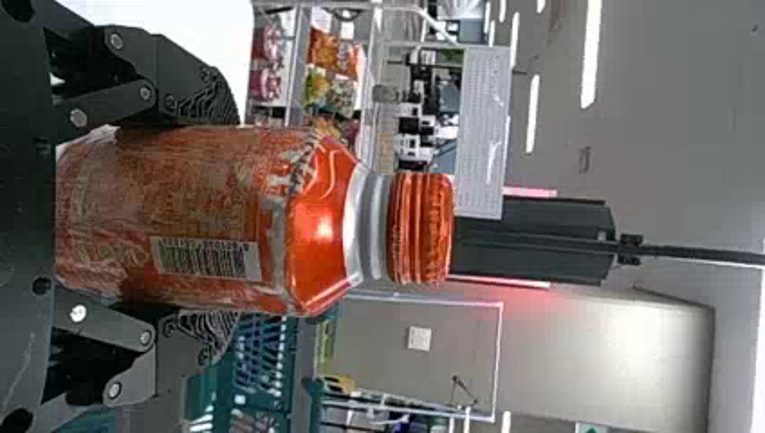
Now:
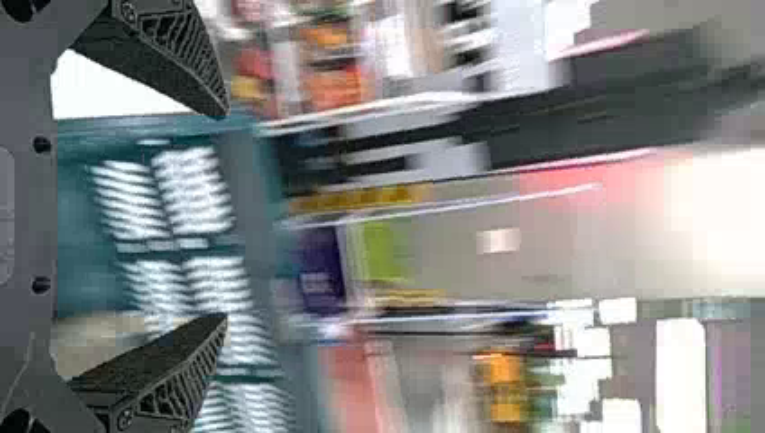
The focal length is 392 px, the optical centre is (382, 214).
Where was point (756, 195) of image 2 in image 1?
[629, 338]
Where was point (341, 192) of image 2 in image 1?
hidden
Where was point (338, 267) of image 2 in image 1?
hidden
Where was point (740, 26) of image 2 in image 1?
[624, 203]
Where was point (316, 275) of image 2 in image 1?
hidden
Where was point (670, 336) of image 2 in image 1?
out of view
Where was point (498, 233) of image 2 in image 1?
[419, 331]
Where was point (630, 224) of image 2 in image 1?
[534, 344]
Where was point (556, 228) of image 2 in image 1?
[474, 335]
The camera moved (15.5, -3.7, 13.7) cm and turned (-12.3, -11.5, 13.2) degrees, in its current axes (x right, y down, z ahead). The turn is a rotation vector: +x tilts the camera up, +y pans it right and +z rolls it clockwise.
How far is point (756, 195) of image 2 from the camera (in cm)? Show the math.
In image 1: (629, 338)
Lens distortion: small
Without the rotation = (629, 338) rotated by (12.3, 11.5, -13.2) degrees = (762, 187)
Shift in y = 187 - 195 = -8 px, too small to triangulate
Depth by eye ~ 171.2 cm
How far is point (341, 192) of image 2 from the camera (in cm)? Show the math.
In image 1: hidden, so can't triangulate
Depth by eye ~ 233.8 cm
